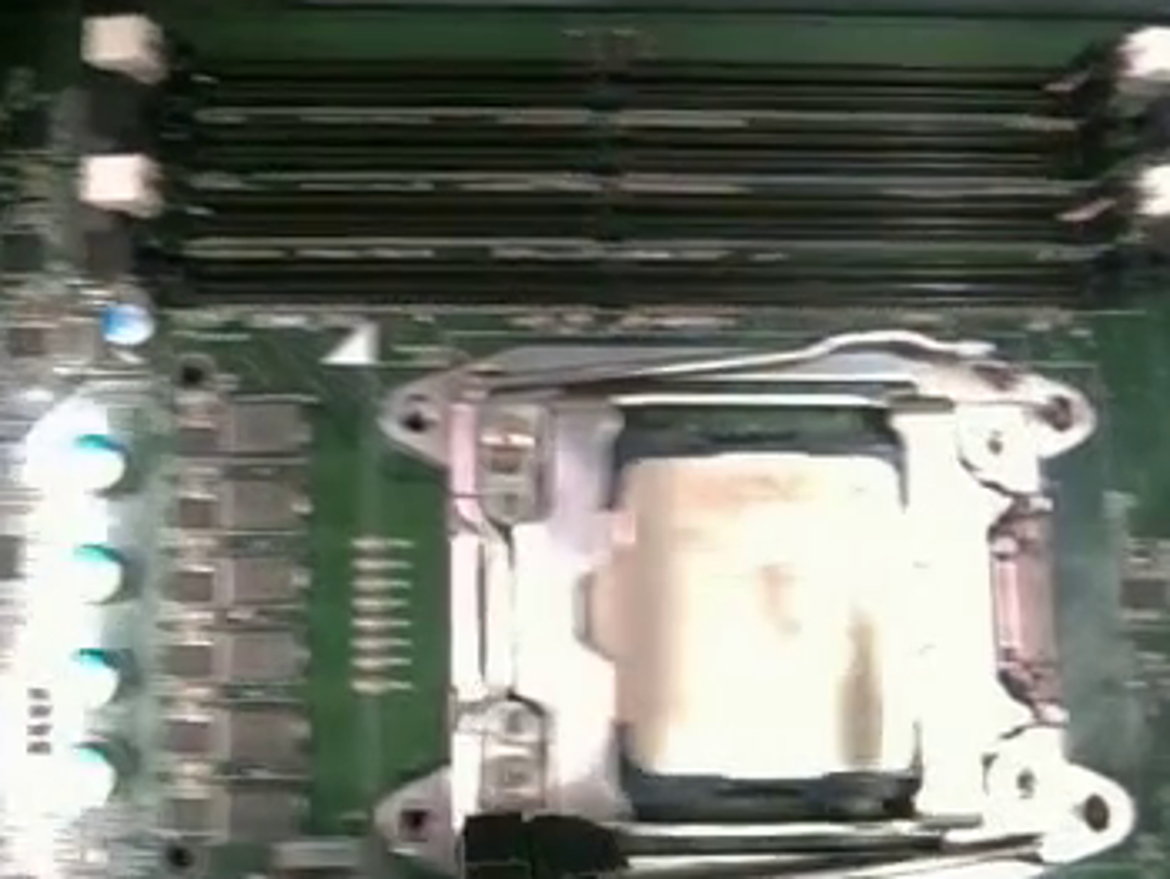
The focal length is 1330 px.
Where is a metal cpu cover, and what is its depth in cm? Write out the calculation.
Pixel: (747, 579)
Edge pixels: (755, 865), (759, 354)
Apparent span = √((759 - 755)² + (865 - 354)²) = 511 px
True span ≈ 7.1 cm
Depth = focal length · true span / apparent span = 1330 · 7.1 / 511 = 18.5 cm
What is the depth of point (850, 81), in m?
0.201
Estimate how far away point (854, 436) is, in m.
0.188
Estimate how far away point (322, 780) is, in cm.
18.1
